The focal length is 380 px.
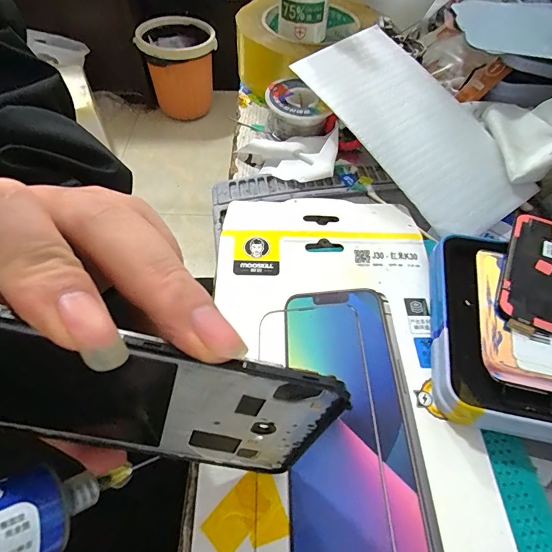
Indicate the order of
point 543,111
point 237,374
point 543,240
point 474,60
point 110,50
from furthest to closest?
1. point 110,50
2. point 474,60
3. point 543,111
4. point 543,240
5. point 237,374

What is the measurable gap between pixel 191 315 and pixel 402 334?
12.7 cm

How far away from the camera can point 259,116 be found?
307 millimetres

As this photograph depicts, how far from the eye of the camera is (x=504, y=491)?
159mm

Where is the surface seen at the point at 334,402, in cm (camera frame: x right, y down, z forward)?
(1.8, 3.7, 11.5)

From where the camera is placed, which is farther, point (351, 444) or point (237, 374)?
point (351, 444)

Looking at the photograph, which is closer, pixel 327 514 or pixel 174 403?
pixel 174 403

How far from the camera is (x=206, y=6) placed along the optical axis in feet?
4.166

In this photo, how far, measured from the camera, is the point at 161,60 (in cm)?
129.8

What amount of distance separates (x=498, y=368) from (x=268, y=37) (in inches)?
11.05

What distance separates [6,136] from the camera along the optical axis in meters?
0.192

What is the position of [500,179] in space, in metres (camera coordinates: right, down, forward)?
(0.146, -0.063, 0.242)

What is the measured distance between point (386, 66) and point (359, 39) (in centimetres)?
3.3

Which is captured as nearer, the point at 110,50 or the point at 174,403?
the point at 174,403

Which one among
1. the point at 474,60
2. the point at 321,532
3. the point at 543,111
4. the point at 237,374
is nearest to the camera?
the point at 237,374

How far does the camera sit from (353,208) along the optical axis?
24.1 cm

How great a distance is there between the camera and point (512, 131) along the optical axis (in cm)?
25.4

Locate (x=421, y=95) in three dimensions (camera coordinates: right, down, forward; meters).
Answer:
(0.102, -0.126, 0.257)

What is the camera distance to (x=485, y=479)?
0.157 meters

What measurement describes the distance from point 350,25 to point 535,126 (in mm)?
176

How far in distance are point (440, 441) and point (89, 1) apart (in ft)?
5.101

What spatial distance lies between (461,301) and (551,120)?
6.05 inches

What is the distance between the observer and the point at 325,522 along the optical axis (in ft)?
0.493
